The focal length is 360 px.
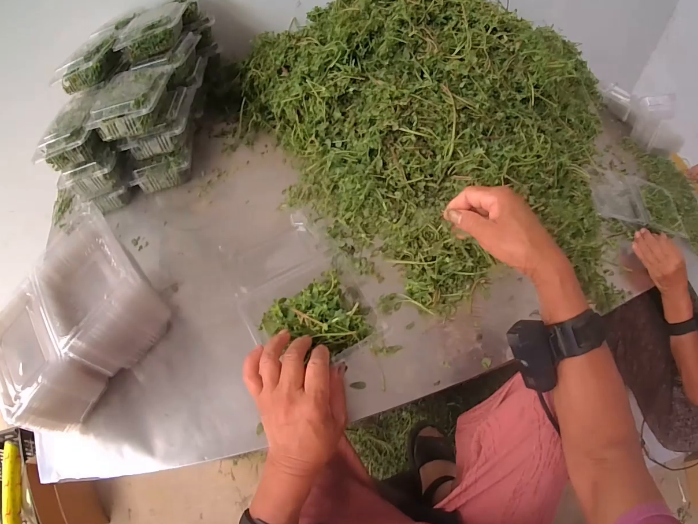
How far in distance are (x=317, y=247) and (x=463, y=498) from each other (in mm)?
378

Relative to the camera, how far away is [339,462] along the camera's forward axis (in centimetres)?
47.4

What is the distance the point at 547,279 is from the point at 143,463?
1.569ft

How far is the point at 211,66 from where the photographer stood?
2.050ft

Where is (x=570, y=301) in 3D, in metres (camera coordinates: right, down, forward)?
(0.199, 0.033, 0.275)

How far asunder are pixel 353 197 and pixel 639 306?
2.419 feet

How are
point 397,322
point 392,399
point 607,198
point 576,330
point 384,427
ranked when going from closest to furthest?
point 576,330
point 392,399
point 397,322
point 607,198
point 384,427

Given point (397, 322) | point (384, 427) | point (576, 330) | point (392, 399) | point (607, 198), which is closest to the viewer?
point (576, 330)

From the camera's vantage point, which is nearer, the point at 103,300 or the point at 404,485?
the point at 103,300

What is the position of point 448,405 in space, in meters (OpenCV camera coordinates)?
(0.301, 0.436, 0.993)

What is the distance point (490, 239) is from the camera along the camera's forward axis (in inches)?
12.36

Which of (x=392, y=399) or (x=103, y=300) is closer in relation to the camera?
(x=103, y=300)

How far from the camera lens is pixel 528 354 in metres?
0.29

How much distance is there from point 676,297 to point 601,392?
14.93 inches

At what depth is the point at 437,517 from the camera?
49.8 centimetres

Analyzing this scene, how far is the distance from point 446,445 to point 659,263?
51.9 cm

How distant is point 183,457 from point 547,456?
409mm

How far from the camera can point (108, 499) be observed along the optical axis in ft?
2.94

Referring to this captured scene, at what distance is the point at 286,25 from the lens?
0.71 m

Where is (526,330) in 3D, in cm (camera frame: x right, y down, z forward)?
(16.0, 6.0, 28.9)

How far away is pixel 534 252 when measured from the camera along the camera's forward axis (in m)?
0.29

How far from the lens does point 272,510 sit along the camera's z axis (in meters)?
0.28

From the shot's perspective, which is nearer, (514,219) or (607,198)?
(514,219)
